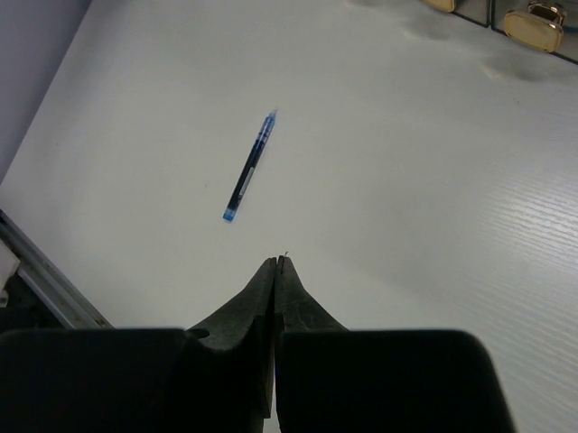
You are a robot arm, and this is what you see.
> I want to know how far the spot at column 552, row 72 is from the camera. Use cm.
25.2 cm or so.
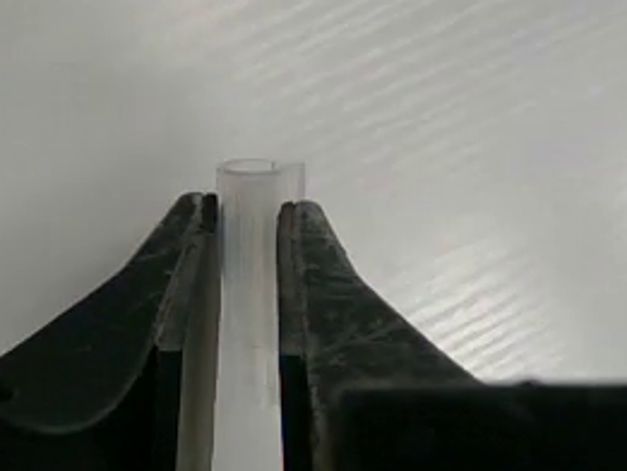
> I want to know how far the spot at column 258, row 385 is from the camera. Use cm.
19.0 cm or so.
